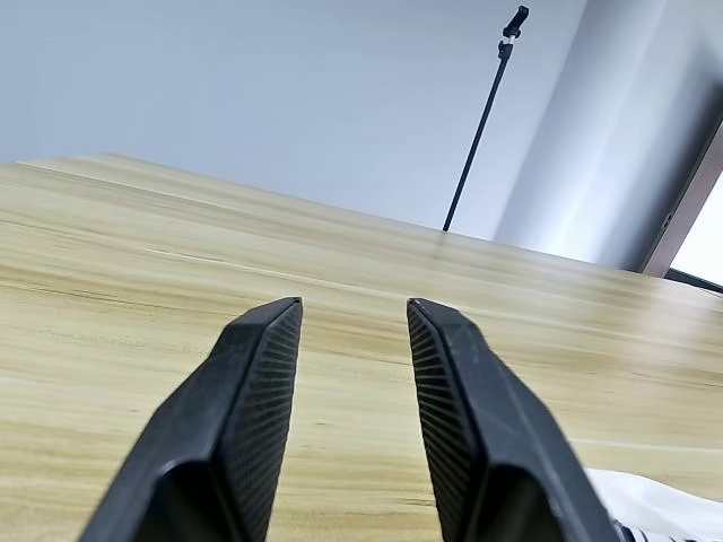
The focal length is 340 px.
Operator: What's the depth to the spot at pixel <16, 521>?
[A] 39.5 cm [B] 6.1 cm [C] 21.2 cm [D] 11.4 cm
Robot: [D] 11.4 cm
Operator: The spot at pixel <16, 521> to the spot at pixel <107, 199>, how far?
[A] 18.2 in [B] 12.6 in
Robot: [A] 18.2 in
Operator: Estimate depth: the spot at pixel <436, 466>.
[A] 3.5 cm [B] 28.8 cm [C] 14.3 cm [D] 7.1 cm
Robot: [D] 7.1 cm
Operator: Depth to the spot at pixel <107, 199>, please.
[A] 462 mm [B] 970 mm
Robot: [A] 462 mm
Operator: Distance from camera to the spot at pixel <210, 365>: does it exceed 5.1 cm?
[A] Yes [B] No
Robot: [A] Yes
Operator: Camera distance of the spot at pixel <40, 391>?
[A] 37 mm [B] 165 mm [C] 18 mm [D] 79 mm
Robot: [B] 165 mm
